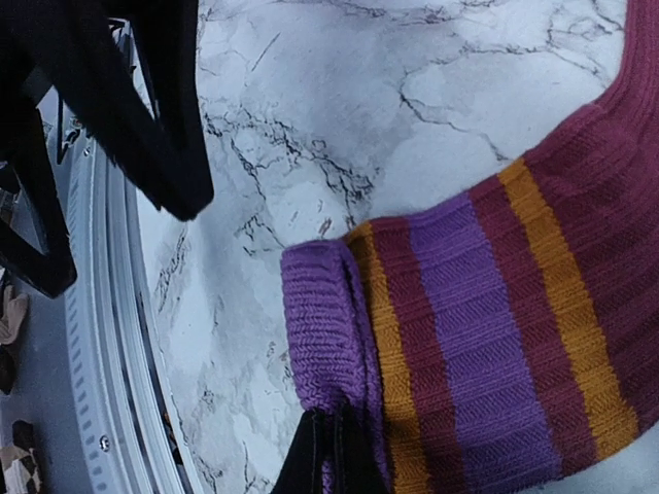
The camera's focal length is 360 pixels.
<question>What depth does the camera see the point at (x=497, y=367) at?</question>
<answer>3.1 inches</answer>
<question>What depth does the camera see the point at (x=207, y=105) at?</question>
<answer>7.7 inches</answer>
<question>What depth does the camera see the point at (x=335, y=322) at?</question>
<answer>3.8 inches</answer>
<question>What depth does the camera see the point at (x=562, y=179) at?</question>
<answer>3.2 inches</answer>
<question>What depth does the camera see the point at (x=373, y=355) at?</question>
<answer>3.7 inches</answer>
